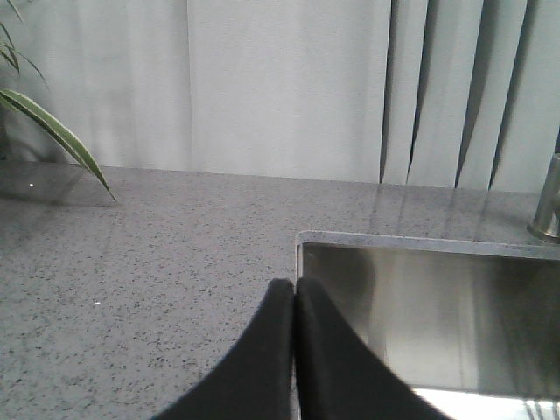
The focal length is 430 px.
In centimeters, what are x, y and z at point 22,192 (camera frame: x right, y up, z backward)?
(-30.7, 0.2, -54.4)

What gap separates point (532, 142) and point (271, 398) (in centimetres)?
65.4

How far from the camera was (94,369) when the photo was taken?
27.7cm

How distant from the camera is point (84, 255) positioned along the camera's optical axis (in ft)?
1.328

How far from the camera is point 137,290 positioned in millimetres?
357

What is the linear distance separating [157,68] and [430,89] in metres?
0.373

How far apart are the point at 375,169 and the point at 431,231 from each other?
6.02 inches

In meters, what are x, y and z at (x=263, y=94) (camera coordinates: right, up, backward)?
(-0.007, 0.138, -0.596)

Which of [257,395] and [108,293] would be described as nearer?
[257,395]

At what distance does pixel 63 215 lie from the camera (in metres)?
0.485

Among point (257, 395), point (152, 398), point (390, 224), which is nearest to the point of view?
point (257, 395)

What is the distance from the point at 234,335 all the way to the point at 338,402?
0.870 ft

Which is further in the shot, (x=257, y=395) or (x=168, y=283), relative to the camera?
(x=168, y=283)

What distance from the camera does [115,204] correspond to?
1.703ft

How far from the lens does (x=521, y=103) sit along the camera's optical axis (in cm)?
57.7

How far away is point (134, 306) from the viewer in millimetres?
337

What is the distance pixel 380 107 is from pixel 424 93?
0.203ft

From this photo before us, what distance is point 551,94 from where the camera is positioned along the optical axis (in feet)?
1.884

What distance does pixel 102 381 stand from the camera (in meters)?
0.268

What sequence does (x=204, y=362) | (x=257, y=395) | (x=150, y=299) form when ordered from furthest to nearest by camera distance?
(x=150, y=299) → (x=204, y=362) → (x=257, y=395)

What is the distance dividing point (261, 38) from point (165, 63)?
134 millimetres

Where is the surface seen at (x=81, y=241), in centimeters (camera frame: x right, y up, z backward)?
(-18.5, -4.8, -43.1)

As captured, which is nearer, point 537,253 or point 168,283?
point 168,283
